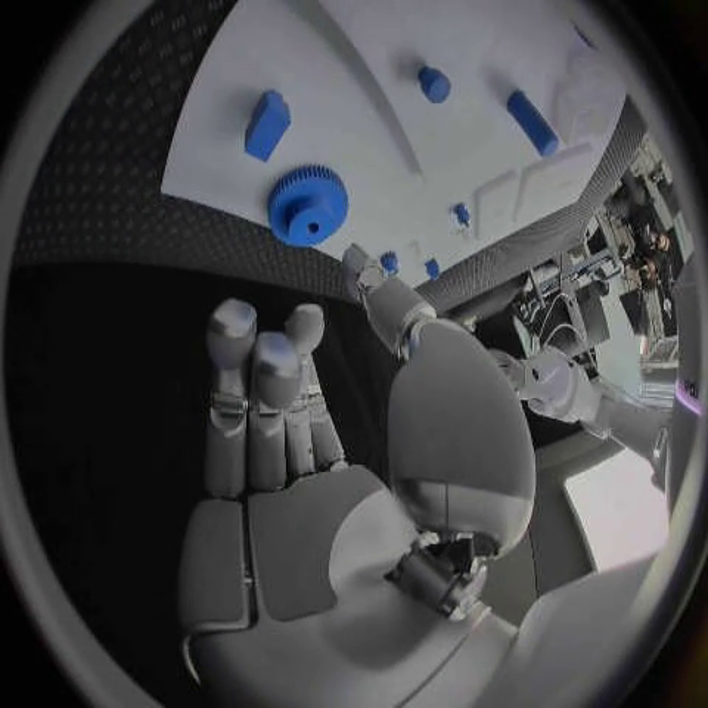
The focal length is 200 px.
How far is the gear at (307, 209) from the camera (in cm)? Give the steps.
Physical size ≈ 4.9 cm
Opposite edges: (307, 167), (307, 247)
Size in pixels = 247 - 167 = 80 px
Depth = focal length × physical size / size in pixels = 200 × 4.9 / 80 = 12.3 cm
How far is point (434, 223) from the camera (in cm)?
20.1
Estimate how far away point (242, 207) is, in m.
0.116
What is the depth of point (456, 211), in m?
0.179
